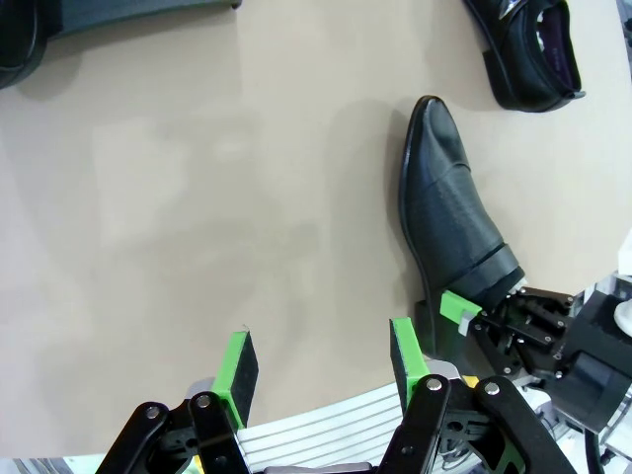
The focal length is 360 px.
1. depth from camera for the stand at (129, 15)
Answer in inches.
7.0 inches.
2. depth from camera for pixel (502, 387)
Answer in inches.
3.6 inches.
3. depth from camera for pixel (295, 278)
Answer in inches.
12.8 inches.
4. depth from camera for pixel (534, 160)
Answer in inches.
15.4 inches.
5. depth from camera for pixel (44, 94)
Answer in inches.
8.5 inches.
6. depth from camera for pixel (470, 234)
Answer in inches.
11.0 inches.
